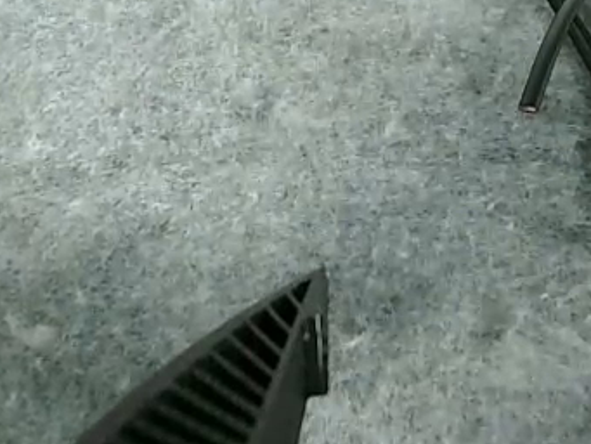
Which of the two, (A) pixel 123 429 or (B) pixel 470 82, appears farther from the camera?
(B) pixel 470 82

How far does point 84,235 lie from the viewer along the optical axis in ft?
0.668

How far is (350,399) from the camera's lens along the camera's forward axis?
18.3cm

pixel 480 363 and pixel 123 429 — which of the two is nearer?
pixel 123 429

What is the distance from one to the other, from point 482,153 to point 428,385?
0.202 ft

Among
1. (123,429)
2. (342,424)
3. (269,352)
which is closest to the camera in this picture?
(123,429)

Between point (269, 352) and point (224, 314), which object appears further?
point (224, 314)

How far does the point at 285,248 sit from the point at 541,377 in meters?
0.069

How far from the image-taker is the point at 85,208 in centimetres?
20.6

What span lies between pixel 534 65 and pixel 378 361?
0.084 meters

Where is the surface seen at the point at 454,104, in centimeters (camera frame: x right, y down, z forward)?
(4.3, -3.1, 20.7)

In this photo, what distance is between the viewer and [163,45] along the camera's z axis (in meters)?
0.222

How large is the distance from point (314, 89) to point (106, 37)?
6.1 cm

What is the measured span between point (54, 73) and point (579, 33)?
144mm

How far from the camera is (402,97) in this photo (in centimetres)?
20.9

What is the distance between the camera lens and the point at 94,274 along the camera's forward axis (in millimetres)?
199

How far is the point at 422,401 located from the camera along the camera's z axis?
0.182 meters

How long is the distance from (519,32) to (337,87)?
54 millimetres

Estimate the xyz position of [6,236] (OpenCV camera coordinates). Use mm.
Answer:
(-72, 3, 206)

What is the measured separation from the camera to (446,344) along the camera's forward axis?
185 millimetres

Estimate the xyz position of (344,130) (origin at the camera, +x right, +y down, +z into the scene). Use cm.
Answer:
(1.3, -2.4, 20.7)

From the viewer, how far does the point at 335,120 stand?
209 millimetres

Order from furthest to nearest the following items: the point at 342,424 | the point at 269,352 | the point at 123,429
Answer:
the point at 342,424
the point at 269,352
the point at 123,429
